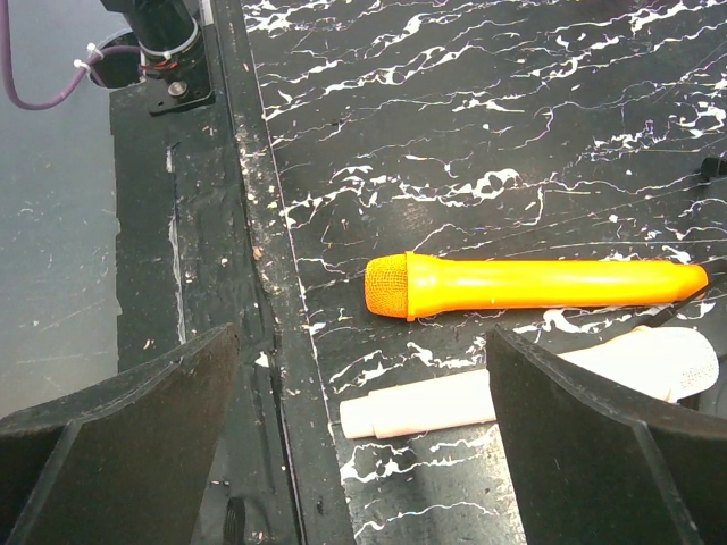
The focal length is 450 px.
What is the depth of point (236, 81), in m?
0.470
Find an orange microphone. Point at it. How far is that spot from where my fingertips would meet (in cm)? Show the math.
Where the fingertips would meet: at (359, 336), depth ≈ 14.9 cm
Orange microphone: at (410, 286), depth ≈ 29.9 cm
Forward = object depth - fingertip depth = 29.9 - 14.9 = 15.0 cm
Right of the fingertips ≈ 3.3 cm
Down from the fingertips ≈ -1.3 cm
Straight-line distance = √(forward² + right² + down²) = √(15.0² + 3.3² + (-1.3)²) = 15.4 cm
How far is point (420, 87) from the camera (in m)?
0.434
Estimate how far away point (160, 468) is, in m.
0.094
